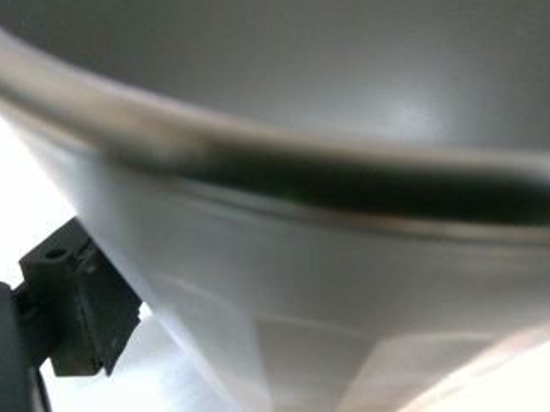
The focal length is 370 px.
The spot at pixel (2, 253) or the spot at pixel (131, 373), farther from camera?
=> spot at pixel (2, 253)
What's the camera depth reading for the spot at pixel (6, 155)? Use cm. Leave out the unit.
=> 25.2
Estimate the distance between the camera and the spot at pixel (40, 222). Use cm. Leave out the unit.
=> 20.9
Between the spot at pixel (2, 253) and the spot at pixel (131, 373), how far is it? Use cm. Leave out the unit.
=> 10.1
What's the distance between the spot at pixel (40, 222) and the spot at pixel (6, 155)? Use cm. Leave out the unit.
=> 7.7
